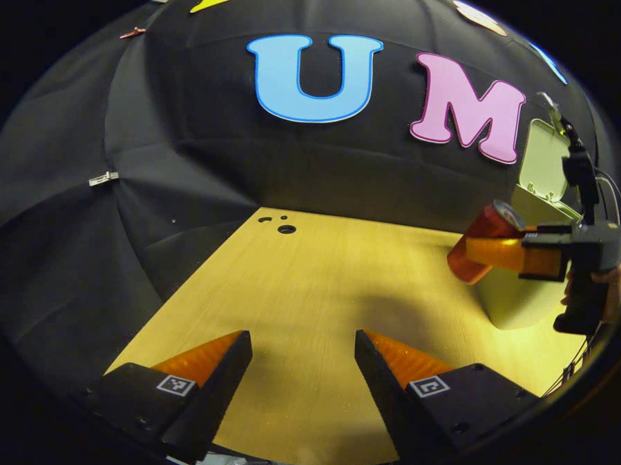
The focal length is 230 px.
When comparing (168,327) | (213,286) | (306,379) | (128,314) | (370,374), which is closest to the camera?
(370,374)

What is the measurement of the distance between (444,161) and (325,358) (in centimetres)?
59.8

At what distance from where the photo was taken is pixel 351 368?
0.876 feet

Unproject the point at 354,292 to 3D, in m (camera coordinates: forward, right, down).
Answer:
(0.430, 0.091, 0.138)

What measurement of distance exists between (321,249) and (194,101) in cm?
61.8

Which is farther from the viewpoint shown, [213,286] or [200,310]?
[213,286]

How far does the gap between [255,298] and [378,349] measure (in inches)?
12.51

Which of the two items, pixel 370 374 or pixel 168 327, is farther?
pixel 168 327

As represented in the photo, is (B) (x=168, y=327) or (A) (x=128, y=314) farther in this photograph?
(A) (x=128, y=314)

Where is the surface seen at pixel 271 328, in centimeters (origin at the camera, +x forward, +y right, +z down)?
(33.1, -6.4, 18.1)

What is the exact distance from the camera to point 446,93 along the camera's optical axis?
37.0cm

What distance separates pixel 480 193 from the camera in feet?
1.735

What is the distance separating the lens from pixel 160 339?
26.6 cm

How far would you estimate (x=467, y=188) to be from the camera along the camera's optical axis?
1.747 ft

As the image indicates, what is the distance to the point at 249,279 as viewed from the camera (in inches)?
17.55

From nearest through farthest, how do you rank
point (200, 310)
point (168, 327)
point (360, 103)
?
point (168, 327) → point (200, 310) → point (360, 103)

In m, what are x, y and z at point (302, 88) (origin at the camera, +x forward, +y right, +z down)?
(0.441, -0.016, -0.406)

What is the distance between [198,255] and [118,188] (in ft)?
1.348

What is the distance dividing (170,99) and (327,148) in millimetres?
529

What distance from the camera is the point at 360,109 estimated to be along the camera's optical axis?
18.05 inches

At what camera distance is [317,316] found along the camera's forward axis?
1.201 ft

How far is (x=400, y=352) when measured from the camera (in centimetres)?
11.1

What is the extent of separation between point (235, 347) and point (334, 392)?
0.214 m
